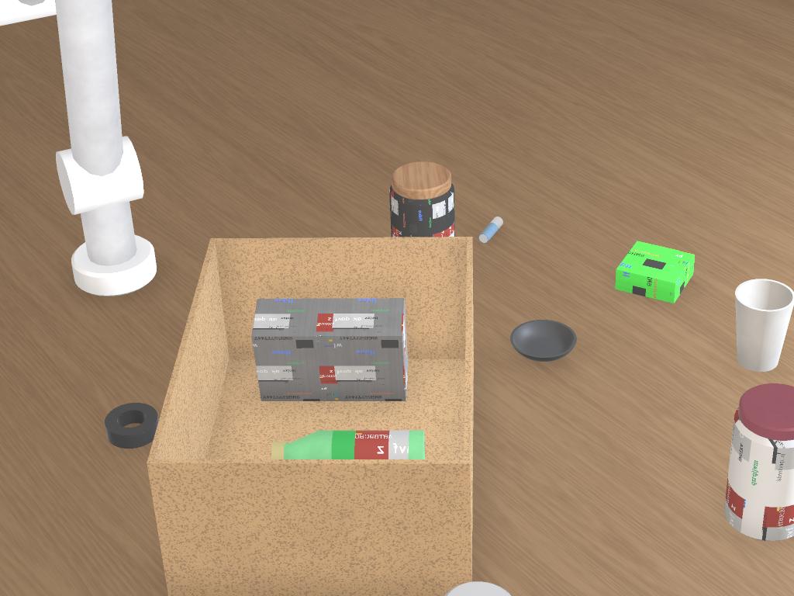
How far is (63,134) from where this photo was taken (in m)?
2.352

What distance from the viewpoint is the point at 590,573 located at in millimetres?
1515

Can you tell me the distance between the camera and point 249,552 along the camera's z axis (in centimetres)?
147.3

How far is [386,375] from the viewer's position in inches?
67.99

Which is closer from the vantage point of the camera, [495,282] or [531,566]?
[531,566]

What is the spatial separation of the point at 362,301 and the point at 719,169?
706 mm

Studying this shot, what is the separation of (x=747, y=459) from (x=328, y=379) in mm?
490

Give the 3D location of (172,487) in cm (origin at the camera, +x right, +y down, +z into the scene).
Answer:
(-21.1, 17.8, 143.1)

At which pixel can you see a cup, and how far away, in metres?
(761, 322), 1.734 metres

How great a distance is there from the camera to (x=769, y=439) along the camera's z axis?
1.474 m

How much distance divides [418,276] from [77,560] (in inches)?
19.62

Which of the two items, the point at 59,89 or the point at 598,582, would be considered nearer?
the point at 598,582

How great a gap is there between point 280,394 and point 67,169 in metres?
0.399

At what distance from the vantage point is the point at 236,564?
1.482 m

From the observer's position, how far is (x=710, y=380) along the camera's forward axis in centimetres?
177.1

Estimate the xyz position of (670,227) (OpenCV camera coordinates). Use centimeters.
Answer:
(36.9, -9.5, 205.8)

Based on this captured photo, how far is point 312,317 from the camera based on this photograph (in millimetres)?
1711

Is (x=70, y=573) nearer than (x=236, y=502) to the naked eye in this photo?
No
